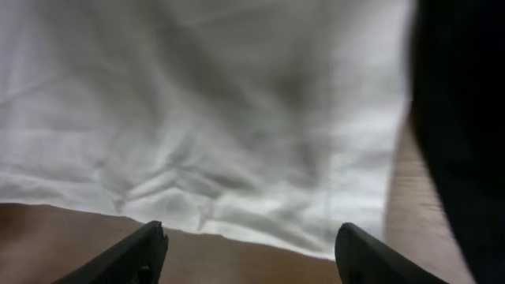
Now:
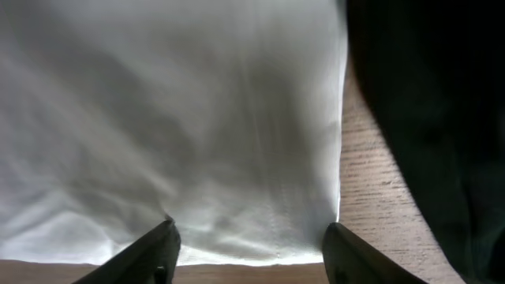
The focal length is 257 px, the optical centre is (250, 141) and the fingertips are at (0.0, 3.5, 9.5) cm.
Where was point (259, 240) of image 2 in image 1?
[314, 234]
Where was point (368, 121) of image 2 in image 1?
[416, 155]
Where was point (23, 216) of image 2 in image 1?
[143, 186]
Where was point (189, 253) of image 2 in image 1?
[255, 235]
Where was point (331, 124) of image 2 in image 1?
[385, 151]
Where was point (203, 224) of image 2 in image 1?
[273, 214]
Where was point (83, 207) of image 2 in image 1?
[187, 186]
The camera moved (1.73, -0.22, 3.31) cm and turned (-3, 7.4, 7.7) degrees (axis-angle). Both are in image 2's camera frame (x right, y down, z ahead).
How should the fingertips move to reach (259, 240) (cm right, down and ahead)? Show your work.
Same point in image 1: (314, 234)
Lens distortion: small
Corrected for the turn = (314, 234) rotated by (3, -7.4, -7.7) degrees = (289, 210)
Shift in x = 289 - 259 = 30 px
Pixels from centre = 289 - 250 = 39 px
Depth = (focal length · move right - pixels from centre · move ahead) / shift = (257 · 1.73 - 39 · 3.31) / 30 = (444.61 - 129.09) / 30 = 315.52 / 30 = 10.5 cm
Right of the camera = (x - centre x) · depth / focal length = (259 - 250) · 10.5 / 257 = 0.4 cm
Down from the camera = (y - centre y) · depth / focal length = (240 - 141) · 10.5 / 257 = 4.0 cm
Offset = (right, down, depth) - fingertips = (0.4, 4.0, 10.5) - (0.0, 3.5, 9.5) = (0.4, 0.5, 1.0) cm
Between the fingers? maybe
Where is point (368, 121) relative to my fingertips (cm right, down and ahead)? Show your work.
Same point in image 1: (416, 155)
Lens distortion: small
Corrected for the turn = (416, 155) rotated by (3, -7.4, -7.7) degrees = (372, 122)
Shift in x = 372 - 368 = 4 px, too small to triangulate
Estimated depth ≈ 7.8 cm
Right of the camera = (x - centre x) · depth / focal length = (368 - 250) · 7.8 / 257 = 3.6 cm
Down from the camera = (y - centre y) · depth / focal length = (121 - 141) · 7.8 / 257 = -0.6 cm
Offset = (right, down, depth) - fingertips = (3.6, -0.6, 7.8) - (0.0, 3.5, 9.5) = (3.6, -4.1, -1.7) cm
Between the fingers? no
